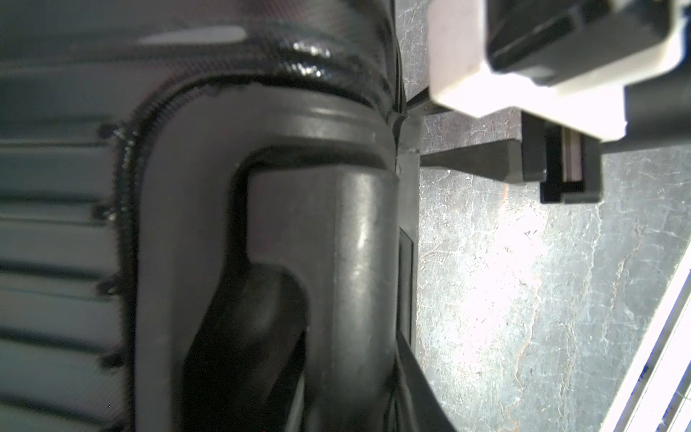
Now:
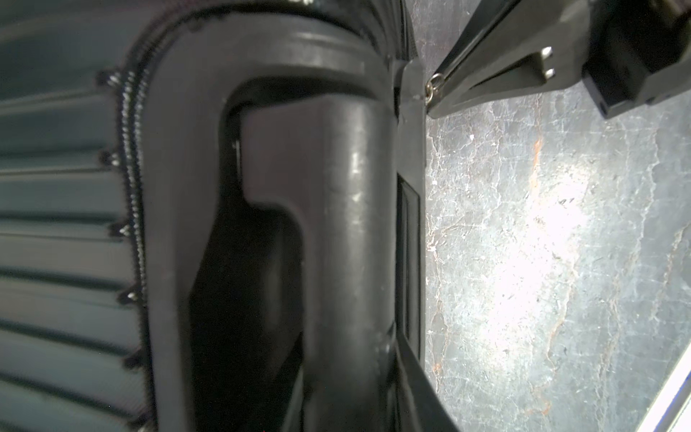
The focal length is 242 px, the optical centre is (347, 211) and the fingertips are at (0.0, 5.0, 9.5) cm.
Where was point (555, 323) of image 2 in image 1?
[522, 345]
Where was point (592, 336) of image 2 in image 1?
[554, 357]
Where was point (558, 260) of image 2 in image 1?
[524, 286]
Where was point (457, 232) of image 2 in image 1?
[435, 258]
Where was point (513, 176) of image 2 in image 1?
[485, 208]
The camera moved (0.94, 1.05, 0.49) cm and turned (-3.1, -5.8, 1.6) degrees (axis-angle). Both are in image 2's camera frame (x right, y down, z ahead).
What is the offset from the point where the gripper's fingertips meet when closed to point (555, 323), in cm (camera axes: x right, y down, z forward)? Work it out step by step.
Same point in image 1: (522, 345)
Lens distortion: small, but non-square pixels can throw off triangulation
Depth ≈ 23.0 cm
Right of the camera ≈ 19.8 cm
Down from the camera ≈ 10.0 cm
From the fingertips = (right, down, depth) - fingertips = (19.8, 10.0, 23.0) - (0.0, 5.0, 9.5) = (19.8, 5.0, 13.5) cm
Is that point where the fingertips would close? no
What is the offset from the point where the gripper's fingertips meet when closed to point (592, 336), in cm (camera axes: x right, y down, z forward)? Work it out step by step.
Same point in image 1: (554, 357)
Lens distortion: small, but non-square pixels can throw off triangulation
Depth ≈ 22.2 cm
Right of the camera ≈ 22.6 cm
Down from the camera ≈ 10.8 cm
From the fingertips = (right, down, depth) - fingertips = (22.6, 10.8, 22.2) - (0.0, 5.0, 9.5) = (22.6, 5.8, 12.7) cm
Is that point where the fingertips would close? no
